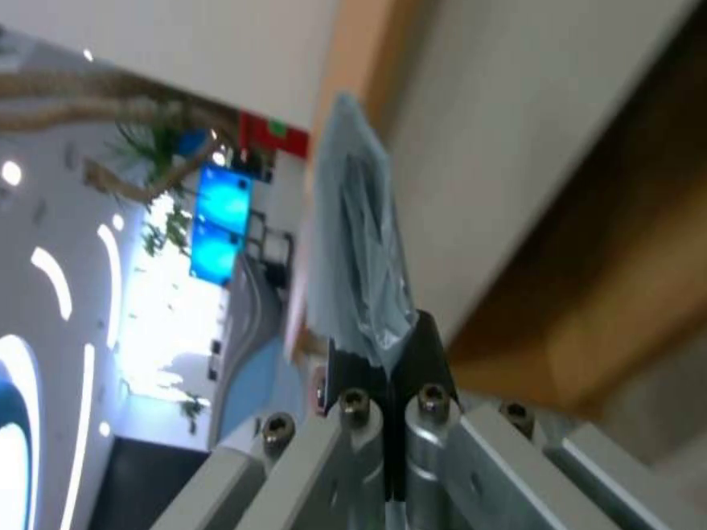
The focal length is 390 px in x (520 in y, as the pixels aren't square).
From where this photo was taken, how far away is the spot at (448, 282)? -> It's about 39.3 centimetres away.
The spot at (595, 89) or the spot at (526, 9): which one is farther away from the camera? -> Probably the spot at (595, 89).
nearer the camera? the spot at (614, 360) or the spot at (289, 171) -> I'd say the spot at (614, 360).
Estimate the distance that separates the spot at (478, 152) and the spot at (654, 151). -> Straight line: 31.1 centimetres.
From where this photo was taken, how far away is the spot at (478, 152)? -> The depth is 29.5 centimetres.
